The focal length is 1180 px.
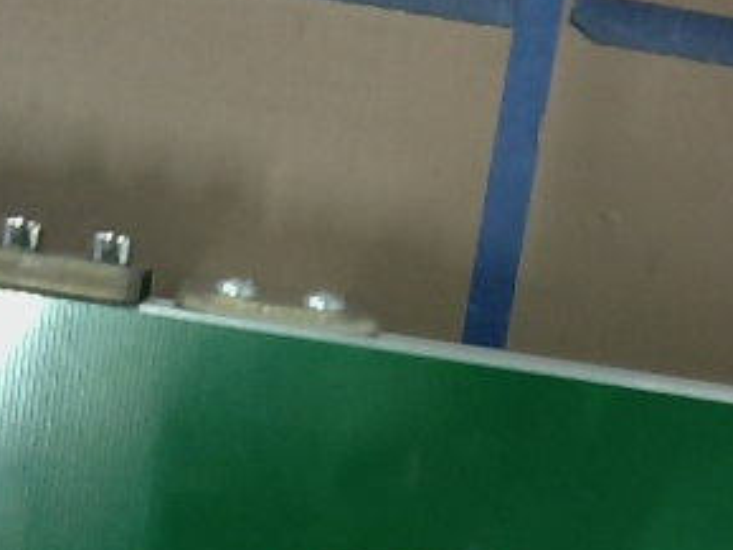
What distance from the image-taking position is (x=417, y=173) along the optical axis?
0.26 m

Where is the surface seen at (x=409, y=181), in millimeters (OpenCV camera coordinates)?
(9, -20, 260)

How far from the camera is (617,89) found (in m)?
0.26

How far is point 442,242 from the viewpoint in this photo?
261 millimetres

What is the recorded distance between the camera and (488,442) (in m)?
0.20

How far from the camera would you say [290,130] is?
0.845ft

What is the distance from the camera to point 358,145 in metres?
0.26

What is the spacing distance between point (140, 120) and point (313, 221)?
0.140 ft

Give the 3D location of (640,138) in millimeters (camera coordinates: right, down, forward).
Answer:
(60, -30, 264)

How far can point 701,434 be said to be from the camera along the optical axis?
0.20 metres

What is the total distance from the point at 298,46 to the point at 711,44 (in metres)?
0.09

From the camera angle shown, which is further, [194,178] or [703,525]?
[194,178]

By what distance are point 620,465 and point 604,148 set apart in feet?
0.29

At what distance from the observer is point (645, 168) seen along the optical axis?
26.4cm

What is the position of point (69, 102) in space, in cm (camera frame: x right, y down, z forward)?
(-6.3, -3.7, 25.3)

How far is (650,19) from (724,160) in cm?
3.5

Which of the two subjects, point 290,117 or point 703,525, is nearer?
point 703,525

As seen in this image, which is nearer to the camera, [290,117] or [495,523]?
[495,523]

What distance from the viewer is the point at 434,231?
26.1 cm

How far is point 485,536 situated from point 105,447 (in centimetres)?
6.5

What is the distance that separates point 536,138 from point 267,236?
0.06 meters
